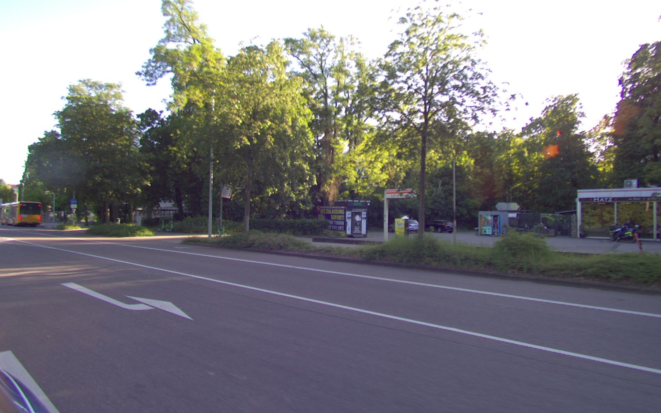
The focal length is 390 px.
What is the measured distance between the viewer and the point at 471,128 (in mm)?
14078

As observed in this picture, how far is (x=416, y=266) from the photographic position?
12695 mm

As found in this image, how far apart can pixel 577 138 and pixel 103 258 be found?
53249 mm

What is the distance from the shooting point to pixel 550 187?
47356 mm

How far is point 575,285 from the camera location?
972cm

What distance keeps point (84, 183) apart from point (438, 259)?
98.7 feet

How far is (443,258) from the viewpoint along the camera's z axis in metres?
12.5

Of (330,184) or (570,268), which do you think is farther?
(330,184)

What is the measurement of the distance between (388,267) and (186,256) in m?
7.82

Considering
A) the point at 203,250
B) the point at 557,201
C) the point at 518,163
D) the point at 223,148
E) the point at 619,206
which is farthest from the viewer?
the point at 518,163

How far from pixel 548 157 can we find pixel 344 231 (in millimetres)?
31036

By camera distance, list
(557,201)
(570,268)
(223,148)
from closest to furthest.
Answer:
(570,268) < (223,148) < (557,201)

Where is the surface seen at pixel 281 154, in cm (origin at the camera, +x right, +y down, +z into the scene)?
(-259, -265, 2050)

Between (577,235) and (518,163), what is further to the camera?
(518,163)

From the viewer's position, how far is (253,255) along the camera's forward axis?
54.7ft

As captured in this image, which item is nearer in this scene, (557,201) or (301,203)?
(301,203)

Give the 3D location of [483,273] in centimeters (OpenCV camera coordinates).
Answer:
(444, 189, 1122)

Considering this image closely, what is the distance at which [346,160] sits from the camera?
4634cm

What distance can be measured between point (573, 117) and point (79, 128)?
53474mm

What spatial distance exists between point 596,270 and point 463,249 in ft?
12.1

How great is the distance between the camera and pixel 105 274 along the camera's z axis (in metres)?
9.68

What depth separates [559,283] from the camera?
995 cm

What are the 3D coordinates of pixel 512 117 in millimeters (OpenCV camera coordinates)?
(6519, -3107, 13888)
